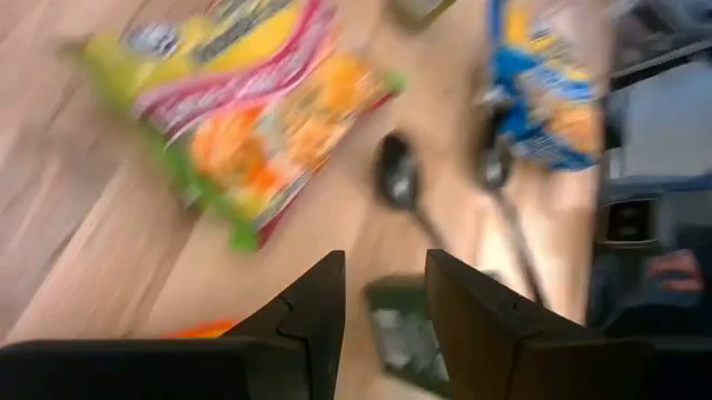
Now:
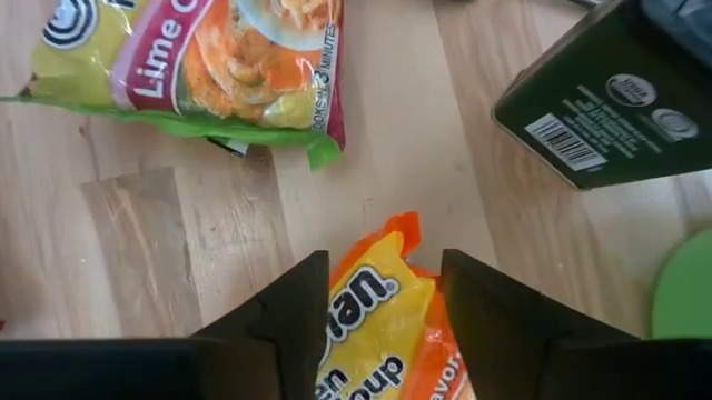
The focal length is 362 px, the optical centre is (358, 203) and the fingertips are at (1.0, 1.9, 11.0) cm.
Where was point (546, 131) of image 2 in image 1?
[388, 322]
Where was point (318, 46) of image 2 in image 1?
[291, 179]
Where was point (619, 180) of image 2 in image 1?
[409, 381]
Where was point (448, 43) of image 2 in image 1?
[365, 226]
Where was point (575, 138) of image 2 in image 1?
[401, 335]
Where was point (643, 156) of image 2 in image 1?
[424, 376]
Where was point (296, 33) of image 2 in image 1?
[285, 162]
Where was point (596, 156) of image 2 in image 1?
[406, 356]
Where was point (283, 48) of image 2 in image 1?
[270, 163]
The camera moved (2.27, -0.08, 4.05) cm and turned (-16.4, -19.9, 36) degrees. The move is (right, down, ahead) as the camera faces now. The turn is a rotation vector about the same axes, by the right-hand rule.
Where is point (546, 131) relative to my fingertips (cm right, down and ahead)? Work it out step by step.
Same point in image 1: (388, 322)
Lens distortion: small, but the shift is too small to rely on once the turn is undone
Depth by eye ≈ 14.5 cm
Right of the camera = (x - centre x) · depth / focal length = (546 - 358) · 14.5 / 362 = 7.5 cm
Down from the camera = (y - centre y) · depth / focal length = (131 - 203) · 14.5 / 362 = -2.9 cm
Offset = (right, down, depth) - fingertips = (7.5, -2.9, 14.5) - (1.0, 1.9, 11.0) = (6.5, -4.8, 3.5) cm
Between the fingers? no
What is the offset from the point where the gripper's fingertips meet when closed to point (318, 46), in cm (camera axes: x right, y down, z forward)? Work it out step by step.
Same point in image 1: (291, 179)
Lens distortion: small
With the camera's turn undone = (291, 179) rotated by (16.4, 19.9, -36) degrees = (376, 84)
Disparity in x = 376 - 318 = 58 px
Pixels from centre = 376 - 358 = 18 px
Depth = (focal length · move right - pixels from centre · move ahead) / disparity = (362 · 2.27 - 18 · 4.05) / 58 = (821.74 - 72.9) / 58 = 748.84 / 58 = 12.9 cm
Right of the camera = (x - centre x) · depth / focal length = (318 - 358) · 12.9 / 362 = -1.4 cm
Down from the camera = (y - centre y) · depth / focal length = (46 - 203) · 12.9 / 362 = -5.6 cm
Offset = (right, down, depth) - fingertips = (-1.4, -5.6, 12.9) - (1.0, 1.9, 11.0) = (-2.4, -7.5, 1.9) cm
Between the fingers? no
